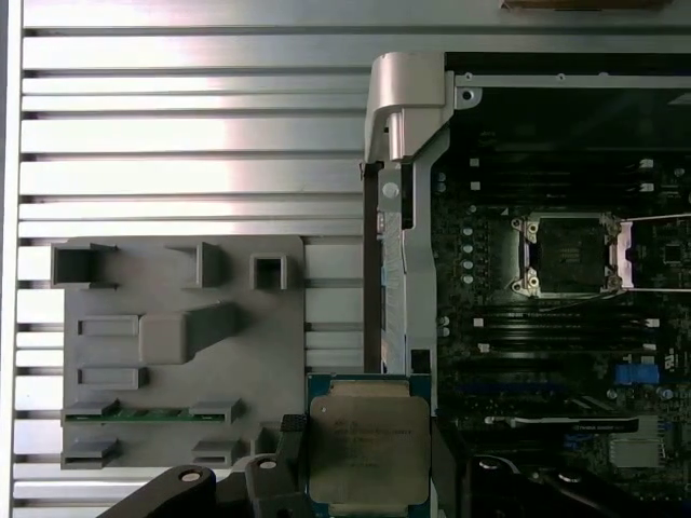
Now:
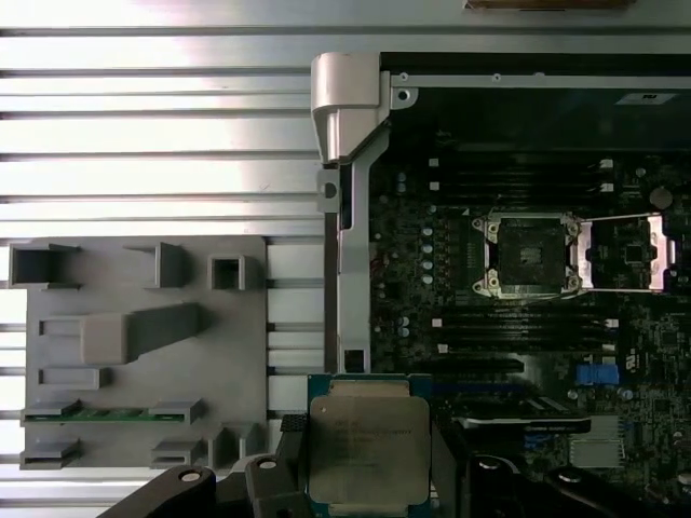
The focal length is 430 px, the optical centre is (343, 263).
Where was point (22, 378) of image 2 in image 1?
[59, 377]
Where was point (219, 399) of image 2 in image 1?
[257, 400]
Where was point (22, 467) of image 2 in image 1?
[62, 467]
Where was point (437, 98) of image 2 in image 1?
[496, 98]
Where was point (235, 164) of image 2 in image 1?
[272, 164]
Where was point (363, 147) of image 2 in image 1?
[424, 147]
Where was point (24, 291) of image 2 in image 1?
[61, 291]
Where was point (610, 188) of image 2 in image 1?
[650, 188]
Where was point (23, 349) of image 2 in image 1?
[60, 348]
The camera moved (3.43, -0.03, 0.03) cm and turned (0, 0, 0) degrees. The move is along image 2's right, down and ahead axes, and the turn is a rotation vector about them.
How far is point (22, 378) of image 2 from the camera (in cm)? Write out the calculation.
In image 1: (59, 377)
Lens distortion: small
Corrected for the turn = (59, 377) rotated by (0, 0, 0) degrees = (59, 377)
Shift in x = 59 - 22 = 37 px
Pixels from centre = 59 - 343 = -284 px
Depth = (focal length · move right - pixels from centre · move ahead) / shift = (430 · 3.43 - (-284) · 0.03) / 37 = (1474.9 - (-8.52)) / 37 = 1483.42 / 37 = 40.1 cm
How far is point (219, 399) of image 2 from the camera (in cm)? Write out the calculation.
In image 1: (257, 400)
Lens distortion: small
Corrected for the turn = (257, 400) rotated by (0, 0, 0) degrees = (257, 400)
Shift in x = 257 - 219 = 38 px
Pixels from centre = 257 - 343 = -86 px
Depth = (focal length · move right - pixels from centre · move ahead) / shift = (430 · 3.43 - (-86) · 0.03) / 38 = (1474.9 - (-2.58)) / 38 = 1477.48 / 38 = 38.9 cm
